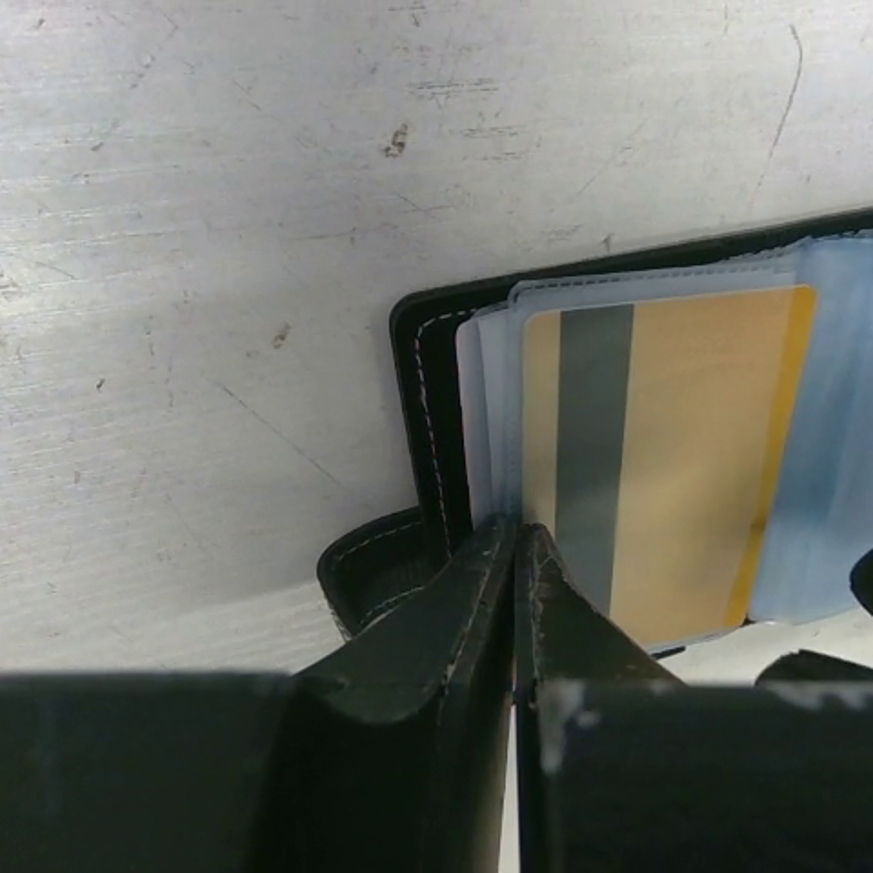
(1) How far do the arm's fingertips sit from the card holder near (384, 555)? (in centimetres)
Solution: Something like 2.5cm.
